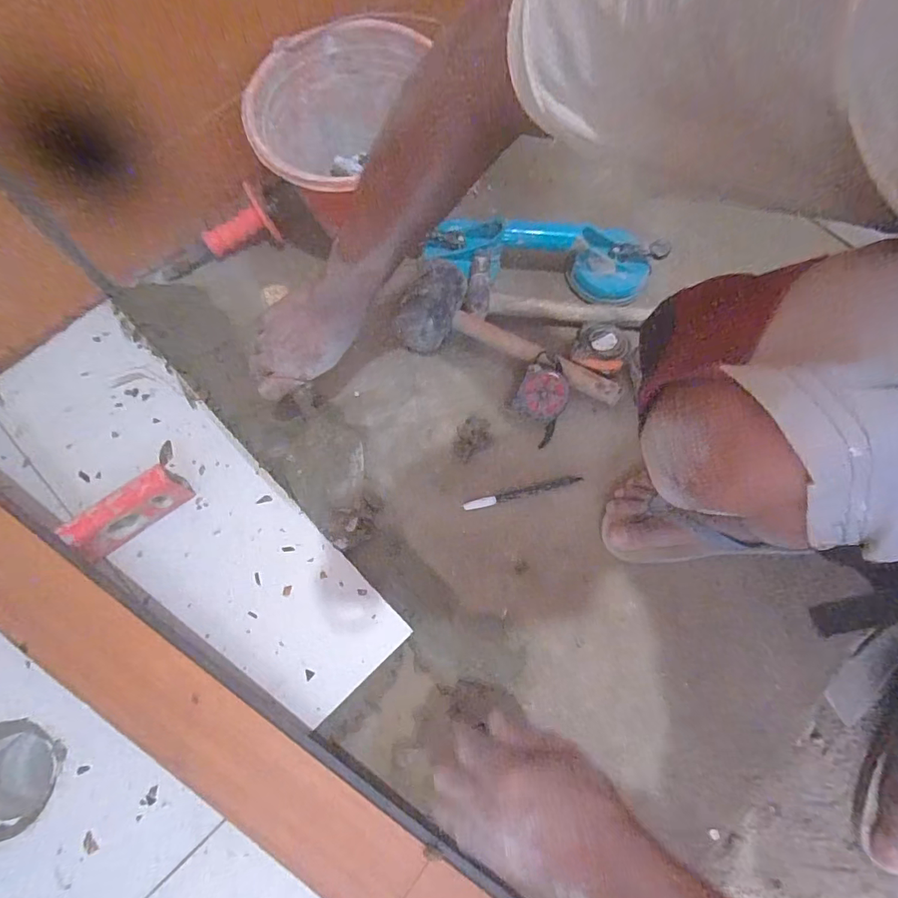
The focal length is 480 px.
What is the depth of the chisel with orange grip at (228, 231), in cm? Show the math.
Endpoints: (152, 280), (281, 233)
Actual span ≈ 18.5 cm
Apparent span = √((281 − 152)² + (280 − 233)²) = 137 px
Distance from the camera = focal length × actual span / apparent span = 480 × 18.5 / 137 = 64.8 cm
